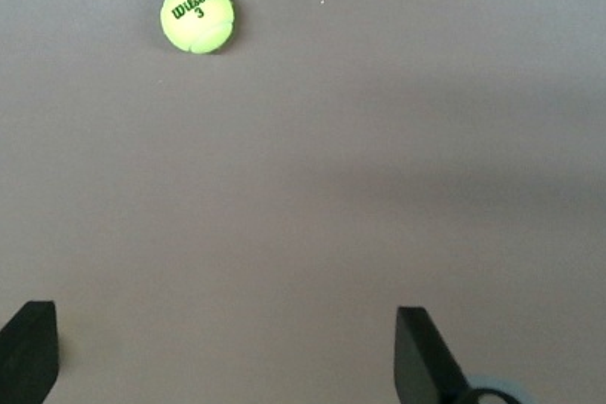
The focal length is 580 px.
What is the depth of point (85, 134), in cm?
61.2
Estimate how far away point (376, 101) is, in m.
0.595
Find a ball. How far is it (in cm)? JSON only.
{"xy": [196, 17], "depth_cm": 52.8}
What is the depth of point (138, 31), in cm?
59.1
